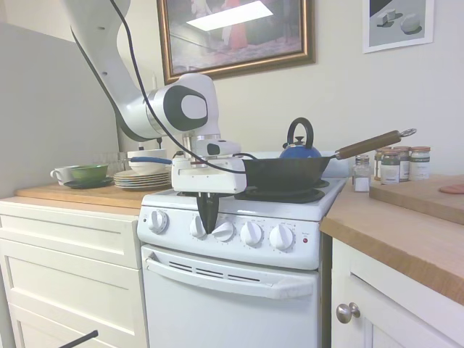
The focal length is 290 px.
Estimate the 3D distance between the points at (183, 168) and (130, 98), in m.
0.191
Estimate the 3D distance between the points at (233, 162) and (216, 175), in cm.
5.2
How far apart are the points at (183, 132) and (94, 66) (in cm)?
19.6
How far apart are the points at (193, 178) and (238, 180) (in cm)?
11.9
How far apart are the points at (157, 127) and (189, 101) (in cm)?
7.7
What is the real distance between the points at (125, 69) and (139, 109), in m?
0.091
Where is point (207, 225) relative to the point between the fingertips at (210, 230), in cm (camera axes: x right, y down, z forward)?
-0.6, -1.4, -1.2
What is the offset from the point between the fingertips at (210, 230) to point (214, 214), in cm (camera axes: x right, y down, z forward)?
0.9, -4.0, -1.4
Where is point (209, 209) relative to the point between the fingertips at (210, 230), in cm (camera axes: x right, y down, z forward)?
0.0, -5.1, -2.2
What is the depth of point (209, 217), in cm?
64.6
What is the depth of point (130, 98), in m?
0.570
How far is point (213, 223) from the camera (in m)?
0.653
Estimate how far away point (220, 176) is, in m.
0.601
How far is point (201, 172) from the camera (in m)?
0.635
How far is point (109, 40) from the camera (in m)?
0.499
